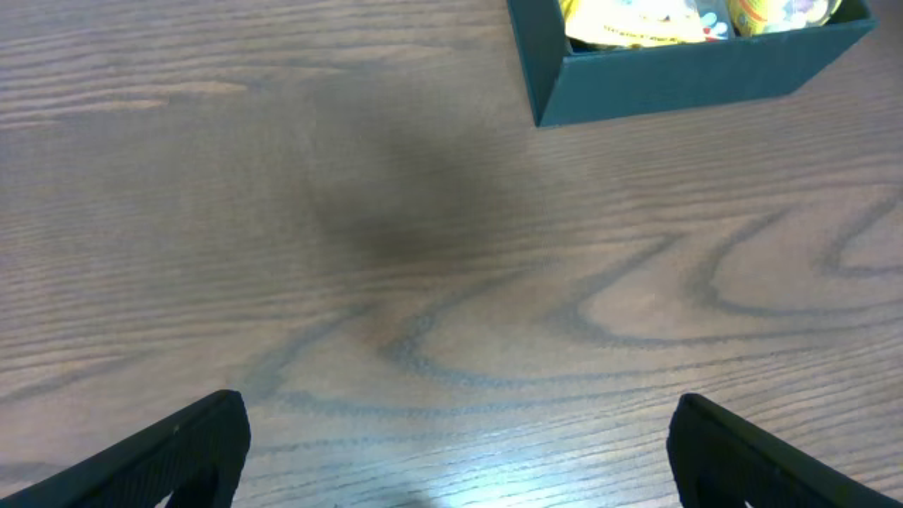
fingertips → the small blue box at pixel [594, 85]: 258 millimeters
